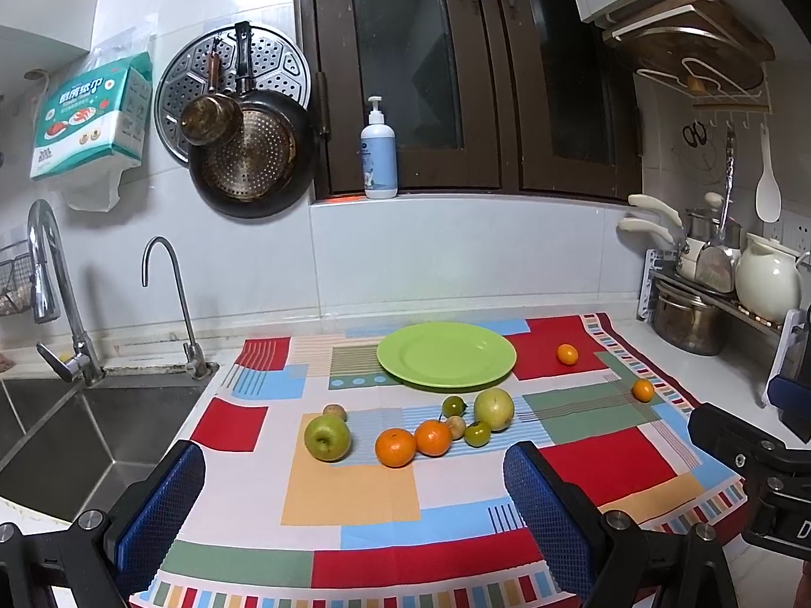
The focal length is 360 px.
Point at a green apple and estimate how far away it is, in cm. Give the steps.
Pixel: (327, 435)
Edge pixels: (304, 438), (350, 438)
Span in pixels = 350 - 304 = 46 px
True span ≈ 4.8 cm
Distance from the camera = focal length * true span / span in pixels = 360 * 4.8 / 46 = 37.6 cm
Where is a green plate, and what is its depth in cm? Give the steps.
Pixel: (441, 355)
Edge pixels: (376, 352), (515, 358)
Span in pixels = sqrt((515 - 376)^2 + (358 - 352)^2) = 139 px
True span ≈ 21.7 cm
Distance from the camera = focal length * true span / span in pixels = 360 * 21.7 / 139 = 56.2 cm
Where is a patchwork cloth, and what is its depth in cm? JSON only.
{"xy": [300, 563], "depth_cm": 25.6}
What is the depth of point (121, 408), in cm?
53.4
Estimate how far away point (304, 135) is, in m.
0.511
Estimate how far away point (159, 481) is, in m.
0.081
